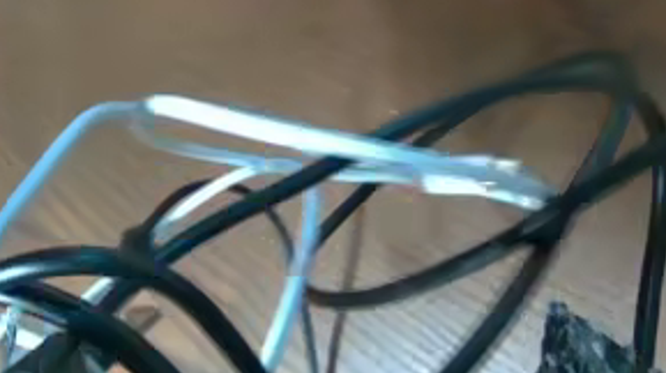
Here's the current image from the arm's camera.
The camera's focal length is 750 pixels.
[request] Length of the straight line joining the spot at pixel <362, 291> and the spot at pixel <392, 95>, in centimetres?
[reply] 7.5 cm
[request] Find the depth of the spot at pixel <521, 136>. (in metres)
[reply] 0.258 m
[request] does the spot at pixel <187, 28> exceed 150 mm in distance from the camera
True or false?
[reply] True
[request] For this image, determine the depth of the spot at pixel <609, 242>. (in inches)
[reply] 9.4 in
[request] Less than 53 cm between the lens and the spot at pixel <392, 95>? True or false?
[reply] True
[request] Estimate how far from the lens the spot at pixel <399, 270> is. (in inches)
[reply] 10.8 in
